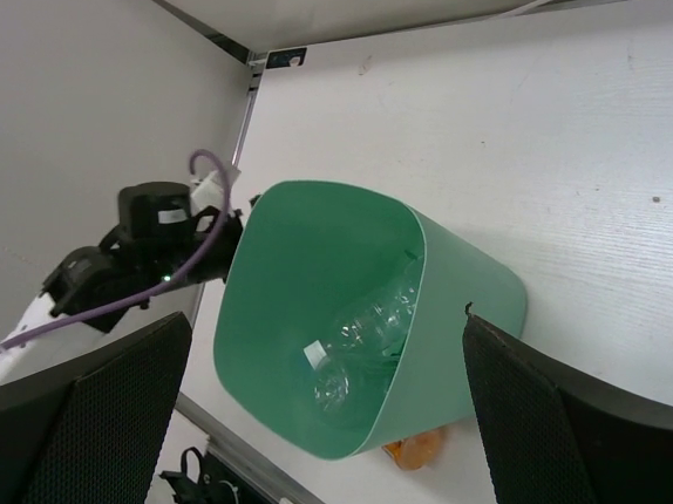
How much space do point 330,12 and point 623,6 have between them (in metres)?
0.410

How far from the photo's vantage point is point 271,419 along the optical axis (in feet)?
1.282

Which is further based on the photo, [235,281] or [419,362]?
[235,281]

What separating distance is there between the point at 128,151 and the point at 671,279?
0.841 m

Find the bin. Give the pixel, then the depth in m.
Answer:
(284, 277), 0.482 m

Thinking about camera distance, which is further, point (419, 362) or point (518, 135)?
point (518, 135)

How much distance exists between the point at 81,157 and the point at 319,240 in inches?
21.21

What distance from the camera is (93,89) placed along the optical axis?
2.576ft

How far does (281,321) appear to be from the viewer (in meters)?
0.487

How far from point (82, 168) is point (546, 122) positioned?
0.729 meters

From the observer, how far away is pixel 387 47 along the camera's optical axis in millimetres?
720

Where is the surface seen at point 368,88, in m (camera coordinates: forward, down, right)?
(0.729, -0.256, 0.051)

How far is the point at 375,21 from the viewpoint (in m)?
0.722

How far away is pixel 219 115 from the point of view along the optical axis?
0.967m

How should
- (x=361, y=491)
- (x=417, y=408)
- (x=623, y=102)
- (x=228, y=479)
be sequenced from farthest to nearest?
(x=228, y=479)
(x=361, y=491)
(x=623, y=102)
(x=417, y=408)

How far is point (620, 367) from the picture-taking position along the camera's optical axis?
1.433 feet

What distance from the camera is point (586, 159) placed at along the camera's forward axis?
0.498 metres

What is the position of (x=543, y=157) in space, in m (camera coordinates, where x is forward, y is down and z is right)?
(0.529, -0.109, 0.239)
